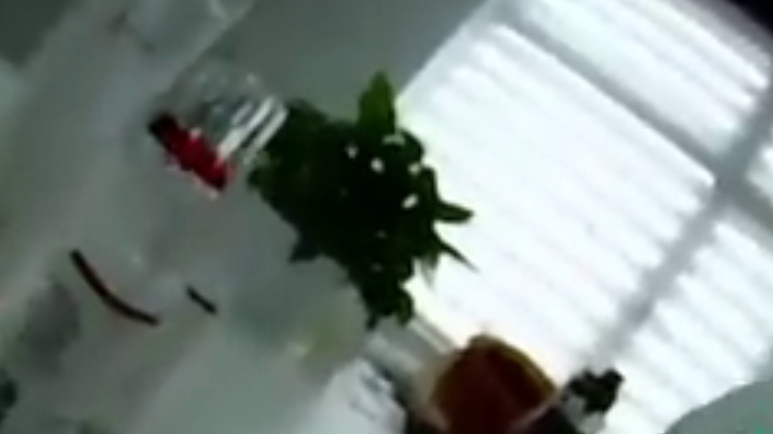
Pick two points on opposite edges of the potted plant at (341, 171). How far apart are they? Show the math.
Actual span ≈ 30.5 cm
Edge pixels: (298, 102), (411, 284)
Apparent span = sqrt((411 - 298)^2 + (284 - 102)^2) = 214 px
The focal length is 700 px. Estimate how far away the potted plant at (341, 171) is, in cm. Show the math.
Depth = focal length * actual span / apparent span = 700 * 30.5 / 214 = 99.8 cm
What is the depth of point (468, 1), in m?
2.622
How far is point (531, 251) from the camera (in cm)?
238.0
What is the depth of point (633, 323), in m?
2.274
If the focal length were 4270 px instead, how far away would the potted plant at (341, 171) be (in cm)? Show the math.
Depth = focal length * actual span / apparent span = 4270 * 30.5 / 214 = 608.6 cm
